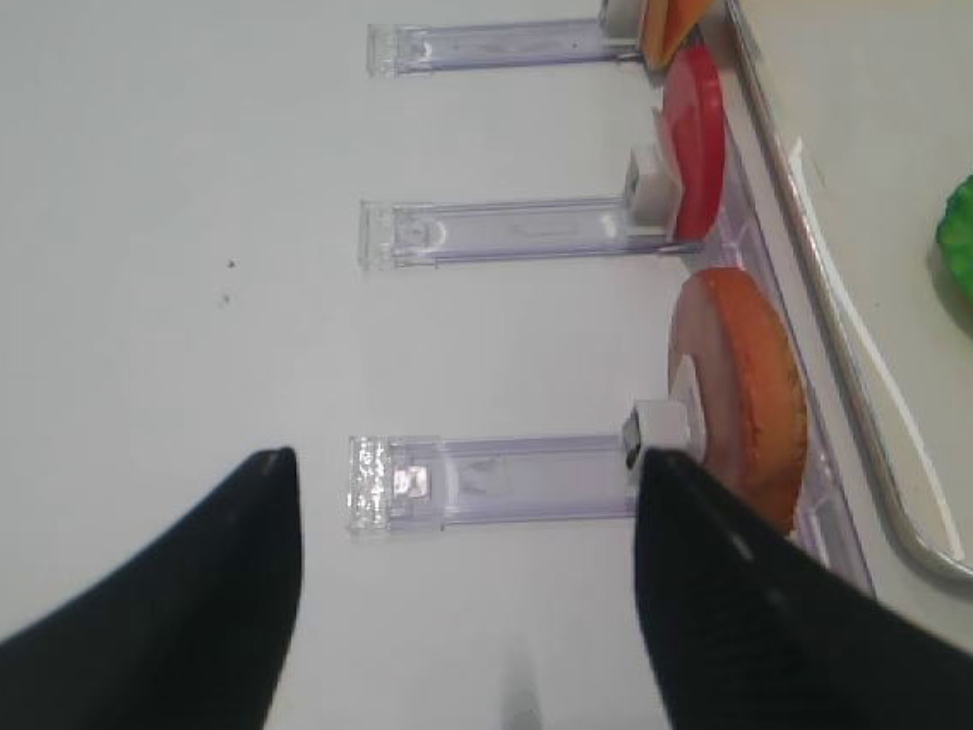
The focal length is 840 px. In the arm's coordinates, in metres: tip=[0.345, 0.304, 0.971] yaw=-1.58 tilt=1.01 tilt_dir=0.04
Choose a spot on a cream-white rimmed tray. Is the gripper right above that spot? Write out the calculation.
Cream-white rimmed tray: pixel (872, 47)
Going straight down, the gripper lands at: (508, 724)
Gap right in the picture ≈ 0.215 m
Gap up in the picture ≈ 0.334 m
Picture right, in the arm's axes = (cos(yaw), sin(yaw)) = (cos(-1.58), sin(-1.58)) = (-0.009, -1.000)
Picture up, in the arm's axes = (-sin(yaw), cos(yaw)) = (1.000, -0.009)
Move = gap right × picture right + gap up × picture up = 0.215 × (-0.009, -1.000) + 0.334 × (1.000, -0.009) = (0.332, -0.218) m
Goal = tip + move = (0.345, 0.304) + (0.332, -0.218) = (0.677, 0.086) m
Distance to move = √(0.332² + (-0.218)²) = 0.397 m
Lined up (within 0.02 m)? 0.397 ≥ 0.02, so no
